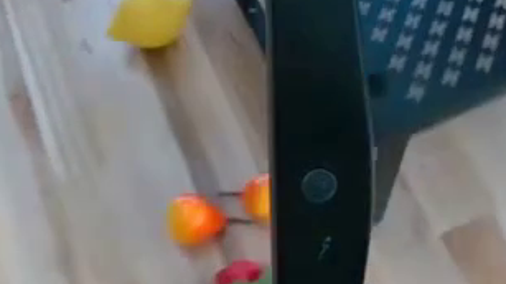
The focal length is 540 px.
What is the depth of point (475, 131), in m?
0.362
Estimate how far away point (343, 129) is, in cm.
8.7
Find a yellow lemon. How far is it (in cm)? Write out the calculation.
Location: (150, 15)
Opposite edges: (119, 5), (184, 26)
Apparent span = sqrt((184 - 119)**2 + (26 - 5)**2) = 68 px
Physical span ~ 4.6 cm
Distance from the camera = focal length * physical span / apparent span = 540 * 4.6 / 68 = 36.5 cm
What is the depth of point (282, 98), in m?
0.086
